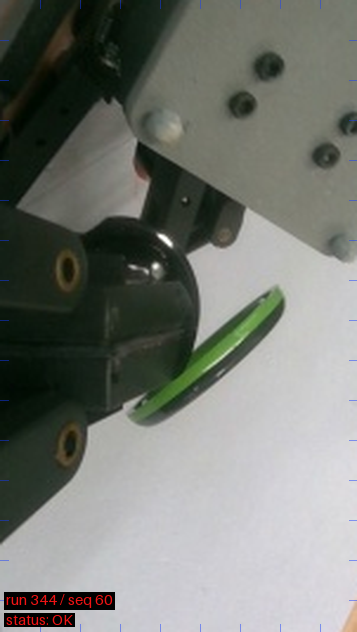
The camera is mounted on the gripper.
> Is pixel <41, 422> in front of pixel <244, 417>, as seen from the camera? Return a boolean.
True
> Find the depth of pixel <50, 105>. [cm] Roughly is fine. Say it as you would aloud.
Ten centimetres
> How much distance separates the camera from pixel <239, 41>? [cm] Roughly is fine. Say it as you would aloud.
Six centimetres
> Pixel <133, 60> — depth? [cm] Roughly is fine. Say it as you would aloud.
Nine centimetres
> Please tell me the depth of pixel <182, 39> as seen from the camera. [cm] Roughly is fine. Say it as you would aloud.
Six centimetres
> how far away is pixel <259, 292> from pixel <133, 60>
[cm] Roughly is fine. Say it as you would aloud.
Twenty-one centimetres
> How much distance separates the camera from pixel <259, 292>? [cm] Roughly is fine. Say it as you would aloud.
Twenty-nine centimetres
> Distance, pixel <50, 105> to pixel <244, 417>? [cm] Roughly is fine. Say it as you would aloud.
Twenty-one centimetres
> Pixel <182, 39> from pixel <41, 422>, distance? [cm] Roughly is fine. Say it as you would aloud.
Six centimetres
